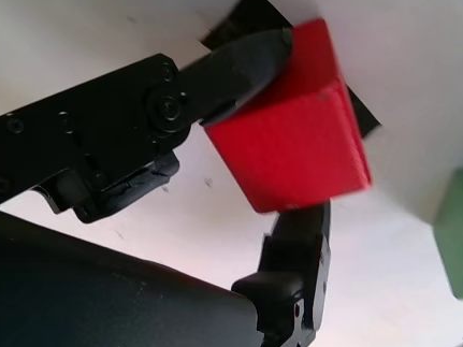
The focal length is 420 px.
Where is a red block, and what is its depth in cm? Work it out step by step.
Pixel: (292, 153)
Endpoints: (214, 144), (349, 101)
Apparent size = √((349 − 214)² + (144 − 101)²) = 142 px
Physical size ≈ 4.6 cm
Distance = focal length × physical size ÷ apparent size = 420 × 4.6 ÷ 142 = 13.6 cm
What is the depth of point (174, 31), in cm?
16.7
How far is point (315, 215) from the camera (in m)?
0.157
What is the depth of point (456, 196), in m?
0.201
